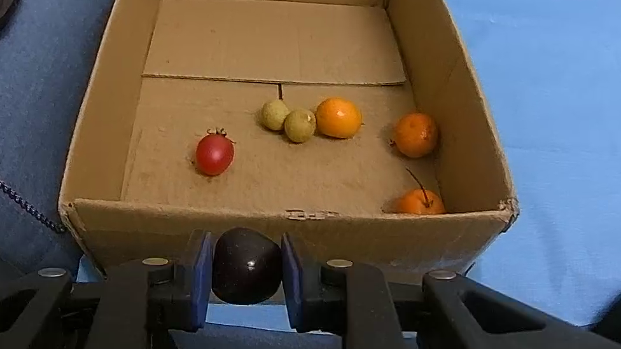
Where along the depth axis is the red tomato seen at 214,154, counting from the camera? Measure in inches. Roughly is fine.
Roughly 15 in.

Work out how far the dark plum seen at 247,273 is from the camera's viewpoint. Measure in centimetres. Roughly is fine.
Roughly 13 cm.

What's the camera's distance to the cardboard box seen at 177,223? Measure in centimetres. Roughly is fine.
Roughly 26 cm.

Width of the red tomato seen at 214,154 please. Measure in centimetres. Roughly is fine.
Roughly 3 cm.

